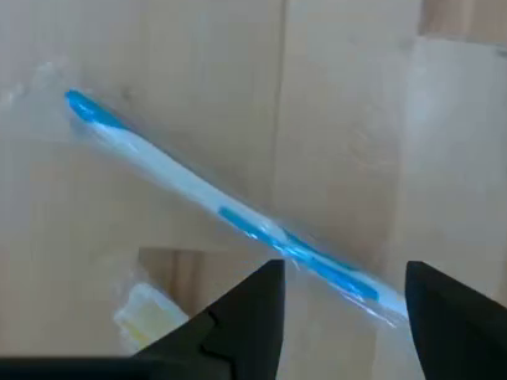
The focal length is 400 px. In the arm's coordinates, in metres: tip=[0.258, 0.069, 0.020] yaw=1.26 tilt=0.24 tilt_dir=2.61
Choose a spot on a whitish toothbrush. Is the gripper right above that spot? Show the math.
Whitish toothbrush: pixel (350, 280)
Where the gripper would land: (331, 247)
Error right in the picture ≈ 0.006 m
Error up in the picture ≈ -0.011 m
Picture right, in the arm's axes = (cos(yaw), sin(yaw)) = (cos(1.26), sin(1.26)) = (0.306, 0.952)
Picture up, in the arm's axes = (-sin(yaw), cos(yaw)) = (-0.952, 0.306)
Move = error right × picture right + error up × picture up = 0.006 × (0.306, 0.952) + (-0.011) × (-0.952, 0.306) = (0.012, 0.002) m
New position = tip + move = (0.258, 0.069) + (0.012, 0.002) = (0.270, 0.071) m
Distance to move = √(0.012² + 0.002²) = 0.012 m
Lined up (within 0.02 m)? 0.012 < 0.02, so yes
